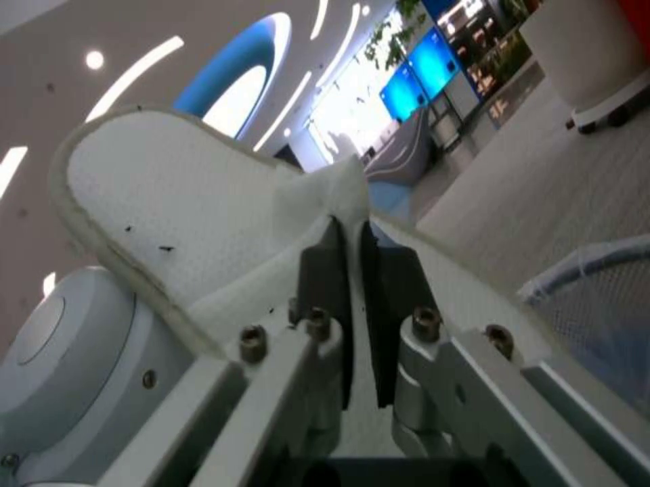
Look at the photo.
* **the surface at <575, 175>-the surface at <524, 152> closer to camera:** The surface at <575, 175>
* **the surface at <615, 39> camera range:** 1.25 m
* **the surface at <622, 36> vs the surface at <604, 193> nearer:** The surface at <604, 193>
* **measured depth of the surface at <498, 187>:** 2.01 m
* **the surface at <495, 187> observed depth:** 2.04 m
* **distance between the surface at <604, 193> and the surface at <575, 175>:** 0.31 m
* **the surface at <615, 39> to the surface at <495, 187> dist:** 0.86 m
